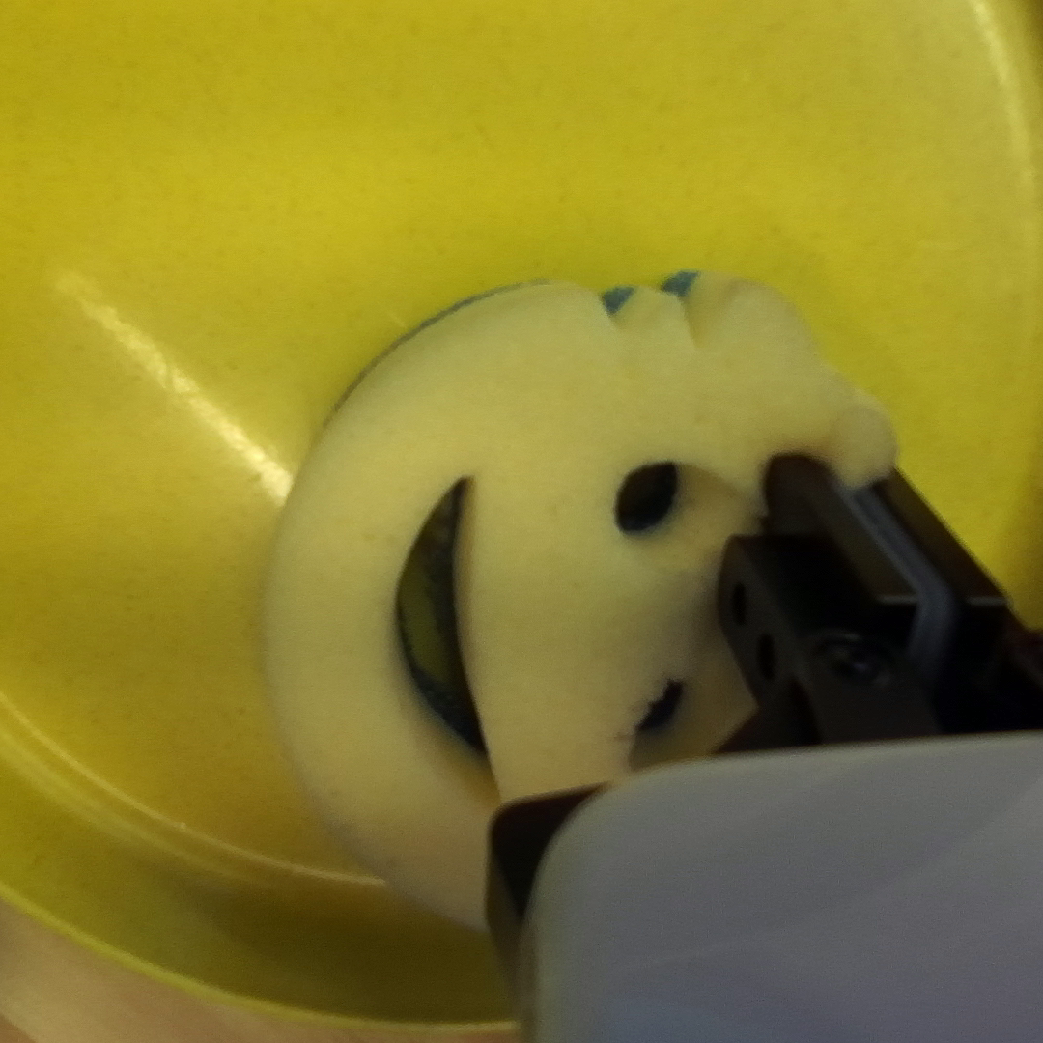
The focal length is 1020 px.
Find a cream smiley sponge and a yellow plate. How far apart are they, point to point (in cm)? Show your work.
Cream smiley sponge: at (527, 491), depth: about 15.8 cm
Yellow plate: at (51, 230), depth: about 18.2 cm
Gap in the image plane: about 9.5 cm
Depth gap = 18.2 - 15.8 = 2.4 cm
Distance = sqrt(gap in the image plane^2 + depth gap^2) = sqrt(9.5^2 + 2.4^2) = 9.8 cm
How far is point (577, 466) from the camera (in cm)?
15.6
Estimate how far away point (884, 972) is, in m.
0.063
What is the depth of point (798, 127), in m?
0.167
